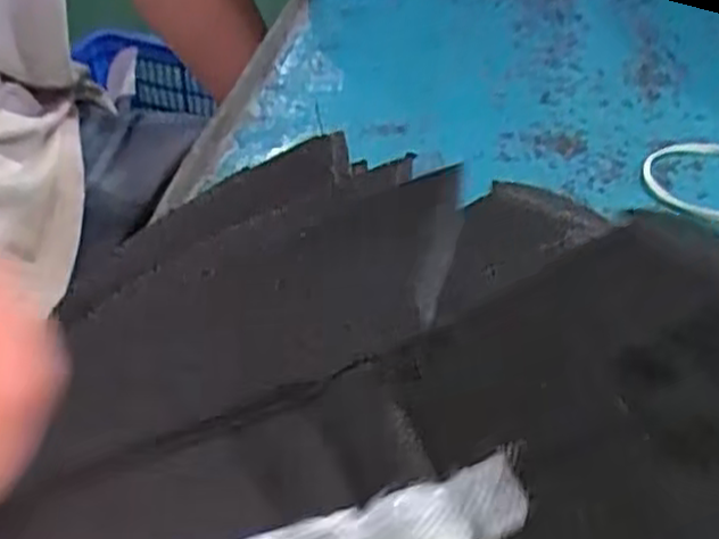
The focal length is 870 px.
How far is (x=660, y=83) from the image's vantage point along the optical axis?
0.42m

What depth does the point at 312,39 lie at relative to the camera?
17.87 inches

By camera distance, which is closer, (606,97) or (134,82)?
(606,97)

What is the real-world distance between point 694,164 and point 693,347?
9.87 inches

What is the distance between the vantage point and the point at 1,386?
136 millimetres

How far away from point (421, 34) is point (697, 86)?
0.475ft

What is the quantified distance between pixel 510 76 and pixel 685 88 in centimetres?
8.5

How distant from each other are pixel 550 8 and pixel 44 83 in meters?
0.31

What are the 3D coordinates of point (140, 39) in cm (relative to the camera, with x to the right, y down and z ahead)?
(-32.4, -34.1, 129.5)

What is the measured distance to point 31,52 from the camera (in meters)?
0.53

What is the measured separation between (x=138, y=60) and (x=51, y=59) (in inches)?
30.39

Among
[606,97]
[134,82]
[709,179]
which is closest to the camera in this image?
[709,179]

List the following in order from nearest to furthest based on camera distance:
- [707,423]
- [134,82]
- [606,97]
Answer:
[707,423] < [606,97] < [134,82]

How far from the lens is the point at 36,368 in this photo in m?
0.14

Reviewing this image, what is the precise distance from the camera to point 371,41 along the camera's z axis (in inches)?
17.36

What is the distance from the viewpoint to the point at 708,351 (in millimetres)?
142

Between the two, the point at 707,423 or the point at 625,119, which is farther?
the point at 625,119

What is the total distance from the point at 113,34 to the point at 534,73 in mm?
1069

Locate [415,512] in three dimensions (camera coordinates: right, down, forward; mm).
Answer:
(9, 37, 134)

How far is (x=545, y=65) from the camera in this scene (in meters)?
0.44

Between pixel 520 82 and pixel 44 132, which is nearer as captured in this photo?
pixel 520 82

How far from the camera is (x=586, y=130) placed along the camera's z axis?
391 millimetres

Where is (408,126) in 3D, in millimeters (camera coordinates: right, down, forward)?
(22, -63, 386)
